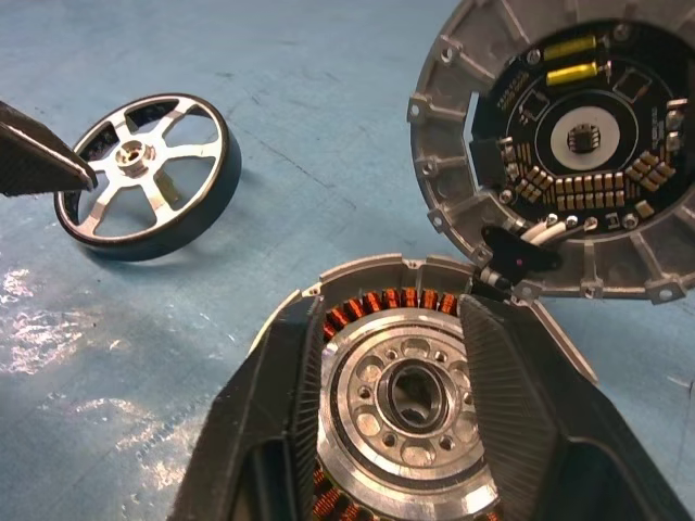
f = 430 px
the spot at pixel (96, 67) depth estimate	31.2 centimeters.
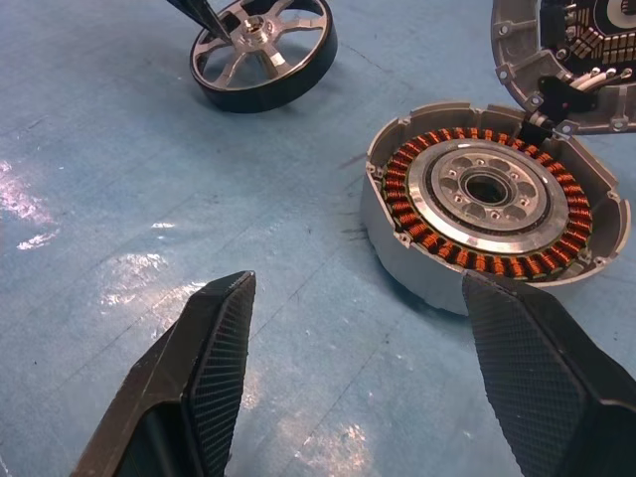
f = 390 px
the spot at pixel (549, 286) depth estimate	12.1 centimeters.
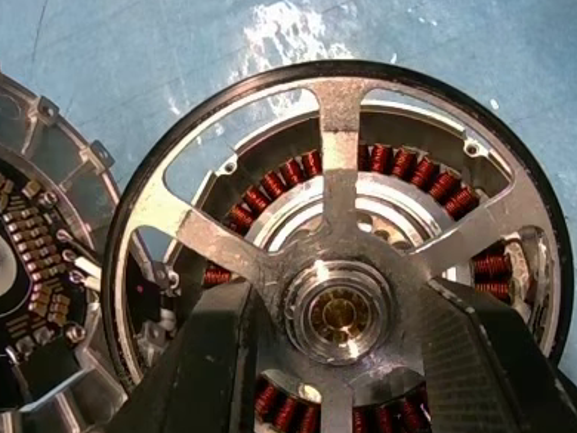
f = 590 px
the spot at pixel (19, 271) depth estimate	11.5 centimeters.
